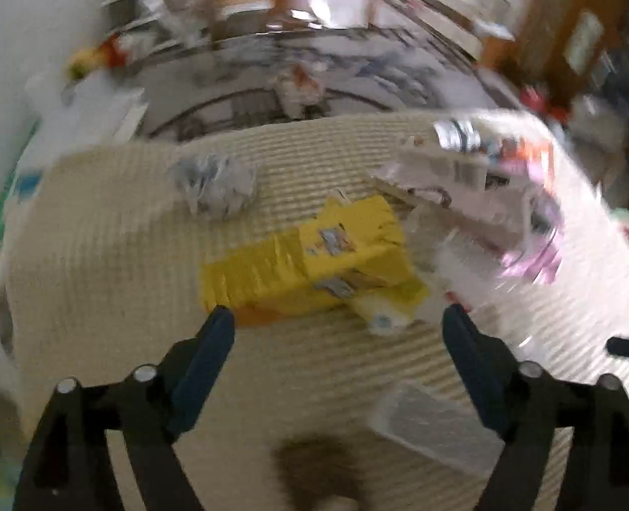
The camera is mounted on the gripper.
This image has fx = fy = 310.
**Need the camera-distance difference: the surface at (501, 2) minus the surface at (263, 118). Roughly is fine. Tell me briefly.**
1.28 m.

**what is distance of the surface at (490, 401) to the camera
Roughly is fine. Tell me briefly.**
Estimated at 0.07 m.

**What's nearer the camera in this picture, the surface at (346, 477) or the surface at (94, 99)? Tell me briefly.**
the surface at (346, 477)

**From the camera, how far is the surface at (127, 223)? Roughly is fine. Tell me briefly.**
That's 0.26 m.

**Tell me the distance from the camera to the surface at (371, 267). Roughly is fine. Tell me briefly.**
Roughly 0.17 m.

